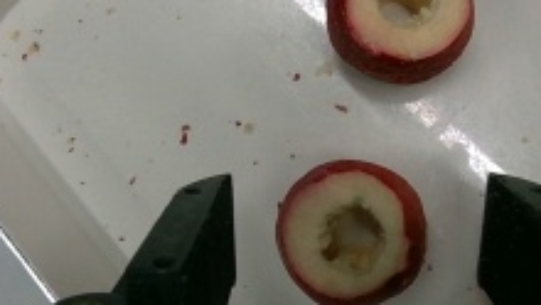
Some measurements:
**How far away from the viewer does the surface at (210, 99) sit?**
0.133 metres

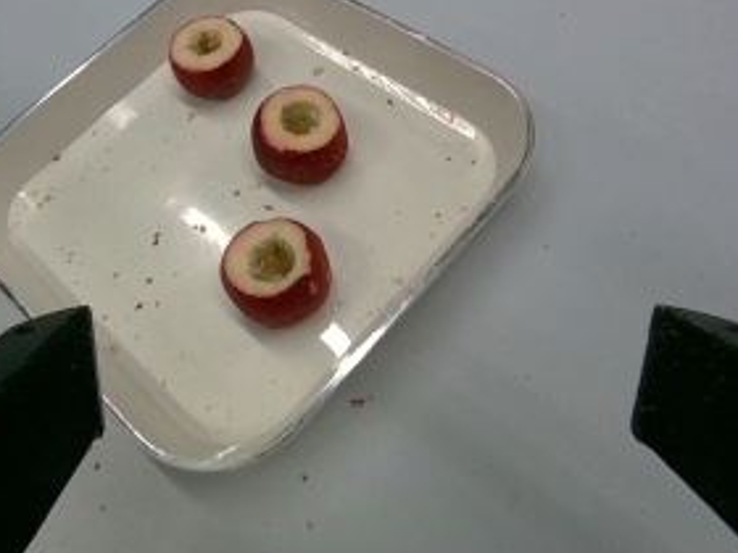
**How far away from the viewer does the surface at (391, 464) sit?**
0.153 metres

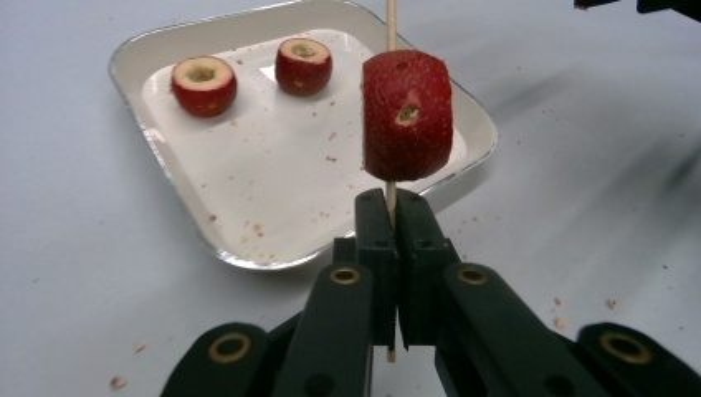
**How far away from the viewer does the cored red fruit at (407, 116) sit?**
0.070 metres

